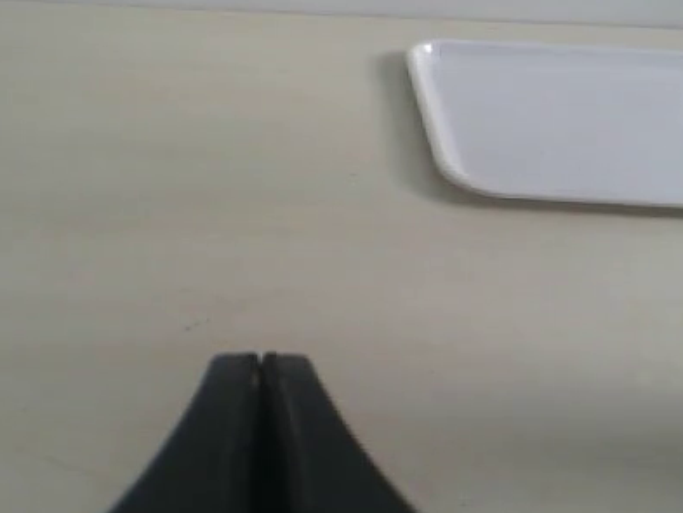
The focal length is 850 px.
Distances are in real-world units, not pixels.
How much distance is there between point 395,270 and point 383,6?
1.044 ft

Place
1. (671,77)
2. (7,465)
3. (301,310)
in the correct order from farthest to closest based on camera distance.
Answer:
(671,77) → (301,310) → (7,465)

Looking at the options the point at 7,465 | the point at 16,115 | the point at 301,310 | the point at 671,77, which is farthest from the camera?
the point at 671,77

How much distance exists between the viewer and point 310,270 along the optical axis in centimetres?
41.5

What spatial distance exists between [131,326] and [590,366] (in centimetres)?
19.9

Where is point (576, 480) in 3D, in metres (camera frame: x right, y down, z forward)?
(0.086, 0.083, 0.338)

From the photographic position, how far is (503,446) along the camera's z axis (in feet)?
1.136

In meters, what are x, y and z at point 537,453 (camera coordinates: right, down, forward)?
(0.074, 0.075, 0.346)

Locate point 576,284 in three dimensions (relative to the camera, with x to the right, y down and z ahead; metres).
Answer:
(0.112, 0.013, 0.430)

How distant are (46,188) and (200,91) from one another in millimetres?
139

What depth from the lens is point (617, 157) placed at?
1.734 ft

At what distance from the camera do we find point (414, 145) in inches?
20.40

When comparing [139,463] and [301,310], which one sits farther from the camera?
[301,310]

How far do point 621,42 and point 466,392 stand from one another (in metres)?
0.410

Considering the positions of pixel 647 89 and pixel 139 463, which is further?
pixel 647 89

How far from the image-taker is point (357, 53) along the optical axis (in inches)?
24.02

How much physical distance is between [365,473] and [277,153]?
0.419m

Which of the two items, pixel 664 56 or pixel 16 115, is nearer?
pixel 16 115

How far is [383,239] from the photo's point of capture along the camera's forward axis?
0.441 m

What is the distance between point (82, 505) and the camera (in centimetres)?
30.2

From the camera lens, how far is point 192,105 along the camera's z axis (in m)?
0.528

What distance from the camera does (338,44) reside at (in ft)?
2.034

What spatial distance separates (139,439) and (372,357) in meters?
0.105
